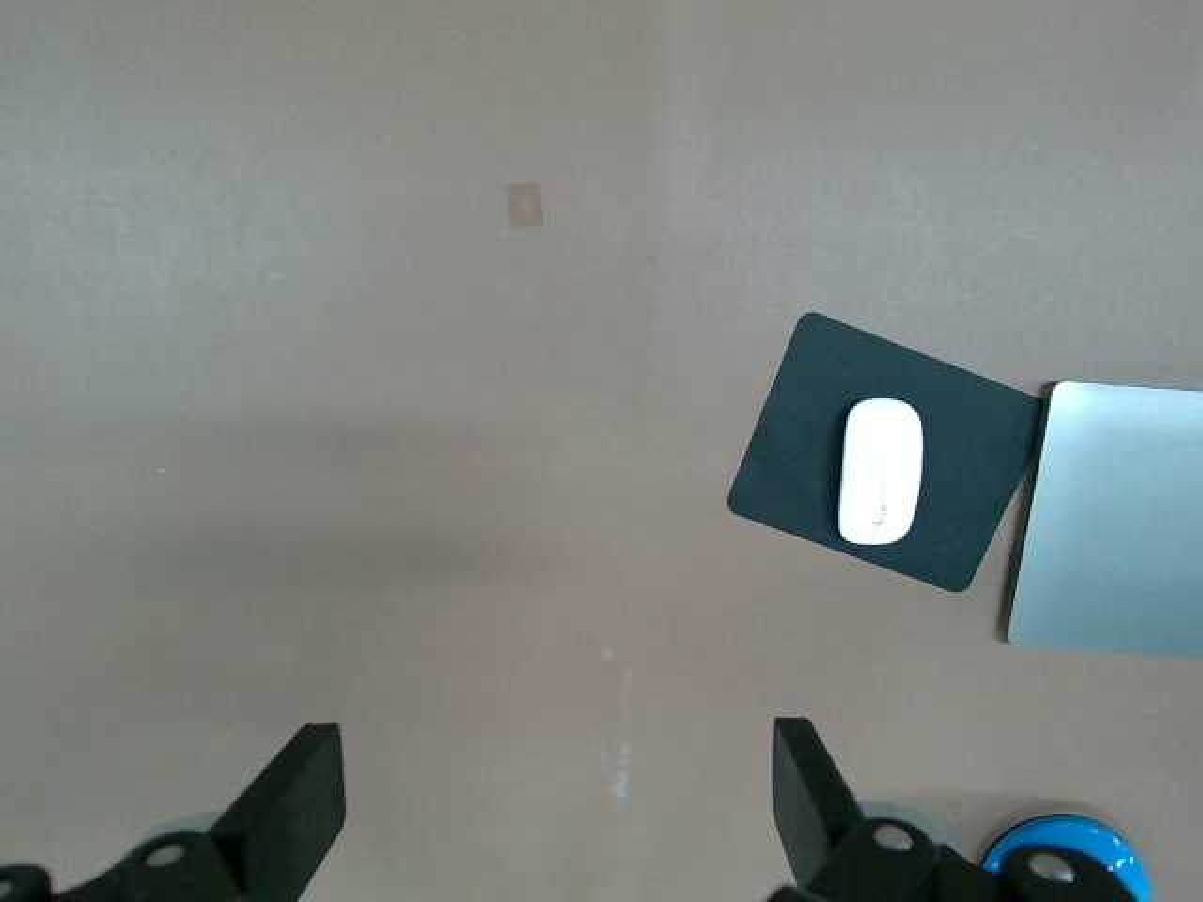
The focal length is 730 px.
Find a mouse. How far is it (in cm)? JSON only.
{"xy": [884, 433], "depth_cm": 53.3}
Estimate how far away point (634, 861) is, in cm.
62.6
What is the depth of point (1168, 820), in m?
0.611
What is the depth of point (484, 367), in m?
0.547
